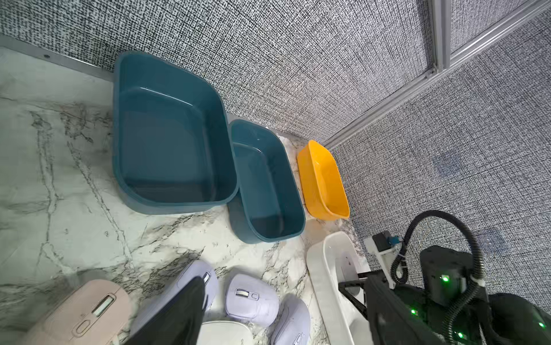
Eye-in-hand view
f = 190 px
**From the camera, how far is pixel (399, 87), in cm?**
approximately 68.9 cm

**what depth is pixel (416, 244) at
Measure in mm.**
approximately 658 mm

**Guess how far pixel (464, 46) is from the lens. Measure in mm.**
approximately 580 mm

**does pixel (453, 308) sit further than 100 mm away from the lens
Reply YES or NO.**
YES

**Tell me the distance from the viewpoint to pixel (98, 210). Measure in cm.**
approximately 23.3 cm

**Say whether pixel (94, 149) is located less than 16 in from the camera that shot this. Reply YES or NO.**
YES

